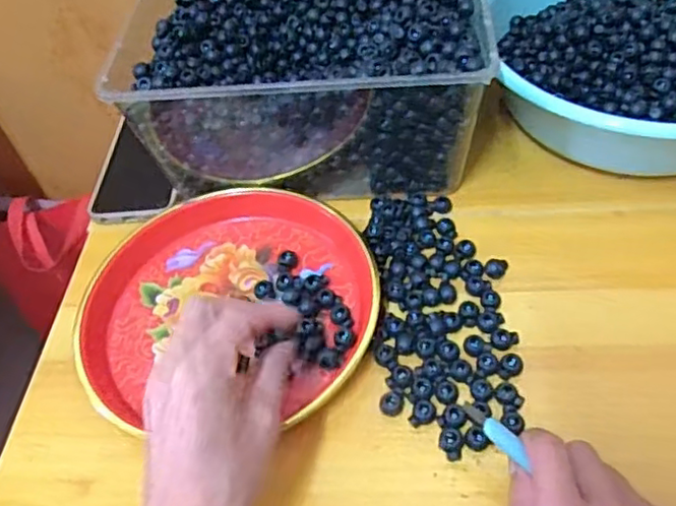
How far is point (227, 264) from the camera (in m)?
0.476
